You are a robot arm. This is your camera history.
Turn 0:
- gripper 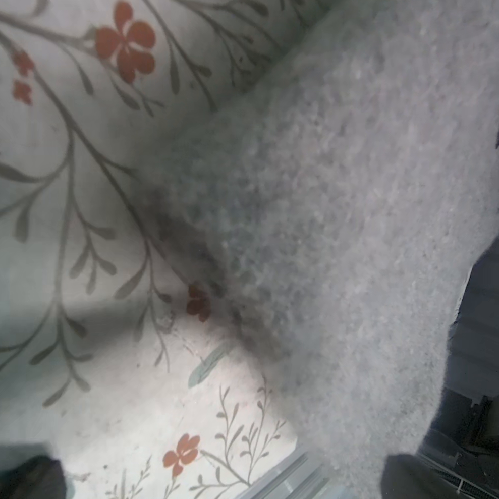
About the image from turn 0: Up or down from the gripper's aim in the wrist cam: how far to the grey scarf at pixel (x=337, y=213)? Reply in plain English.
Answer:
Roughly 2.5 inches up.
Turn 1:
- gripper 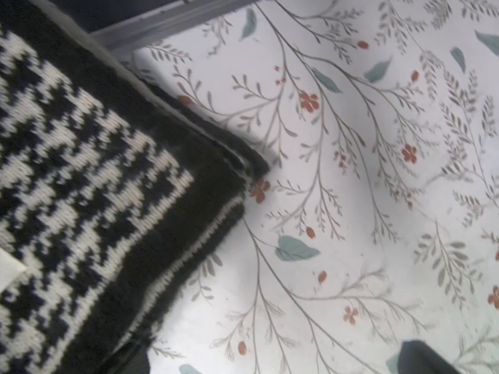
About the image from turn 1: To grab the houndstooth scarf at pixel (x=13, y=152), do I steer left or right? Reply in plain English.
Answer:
Should be left.
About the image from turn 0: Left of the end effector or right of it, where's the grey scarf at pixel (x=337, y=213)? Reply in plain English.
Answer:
For the grey scarf at pixel (x=337, y=213), it's right.
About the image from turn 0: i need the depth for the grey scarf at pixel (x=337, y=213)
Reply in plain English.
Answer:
About 3.3 inches from the camera.
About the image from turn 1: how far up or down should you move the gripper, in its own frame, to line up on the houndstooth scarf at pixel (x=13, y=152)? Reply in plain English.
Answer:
Estimate: 2.0 inches up.
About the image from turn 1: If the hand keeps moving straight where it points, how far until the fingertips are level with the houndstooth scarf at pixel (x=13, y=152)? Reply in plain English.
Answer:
The houndstooth scarf at pixel (x=13, y=152): 2.5 inches.
